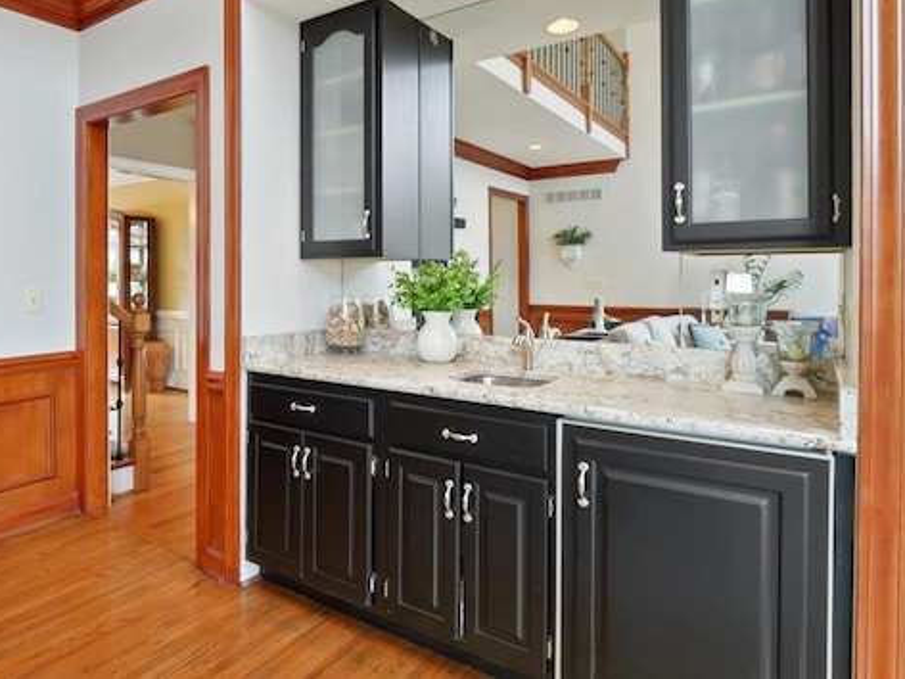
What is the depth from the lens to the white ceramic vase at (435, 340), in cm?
253.9
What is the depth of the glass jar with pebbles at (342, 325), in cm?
278.7
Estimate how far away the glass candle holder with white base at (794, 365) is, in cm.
184.2
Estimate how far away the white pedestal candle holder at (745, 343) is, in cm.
201.0
